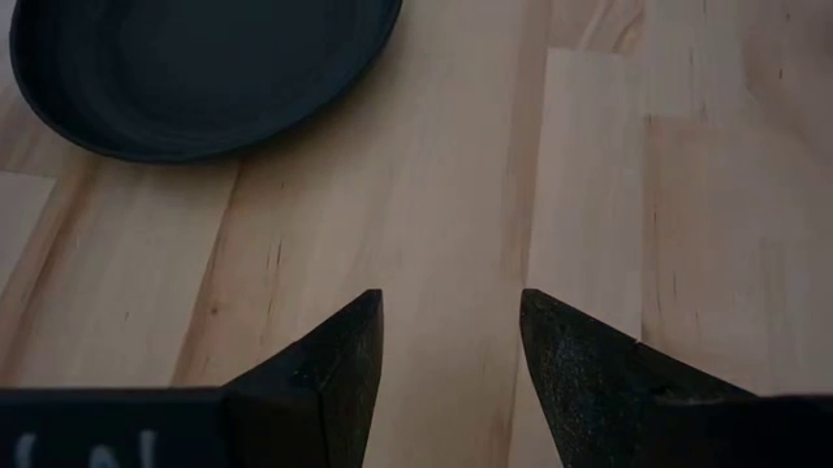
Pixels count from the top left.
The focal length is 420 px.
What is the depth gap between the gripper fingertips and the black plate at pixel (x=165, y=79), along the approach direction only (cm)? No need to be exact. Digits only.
13

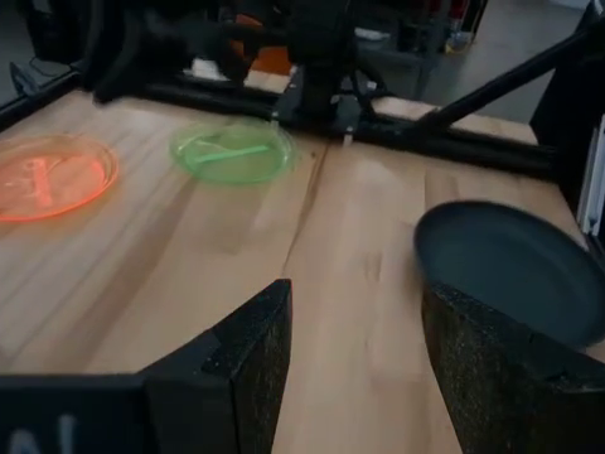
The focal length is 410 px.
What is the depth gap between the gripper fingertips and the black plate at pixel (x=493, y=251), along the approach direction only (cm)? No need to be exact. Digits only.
31

